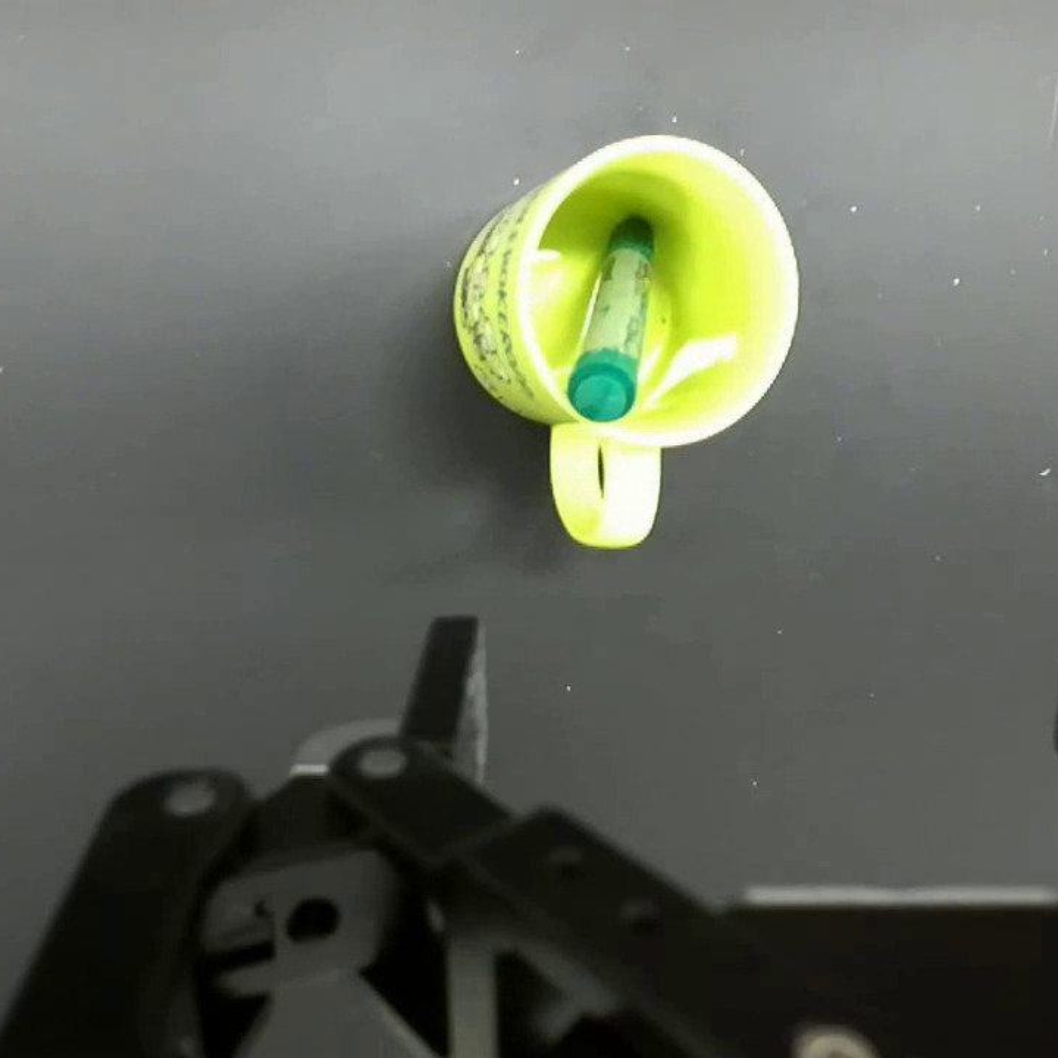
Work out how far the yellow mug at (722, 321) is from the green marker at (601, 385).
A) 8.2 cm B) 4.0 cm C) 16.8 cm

A

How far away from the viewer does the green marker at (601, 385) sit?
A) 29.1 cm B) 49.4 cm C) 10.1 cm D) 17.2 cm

A

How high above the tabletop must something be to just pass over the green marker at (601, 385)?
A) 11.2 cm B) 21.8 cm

A

